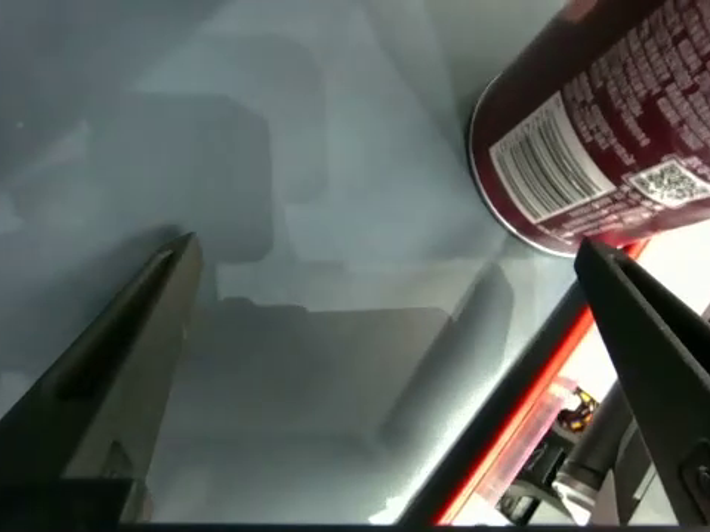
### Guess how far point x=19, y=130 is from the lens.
13.2 centimetres.

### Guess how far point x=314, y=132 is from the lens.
14.6 centimetres.

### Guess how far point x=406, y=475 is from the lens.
13.3 centimetres.

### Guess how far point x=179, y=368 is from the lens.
12.8 centimetres.

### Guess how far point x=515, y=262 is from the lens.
14.8 centimetres.

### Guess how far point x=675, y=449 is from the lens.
8.8 centimetres.

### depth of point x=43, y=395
7.7 centimetres.

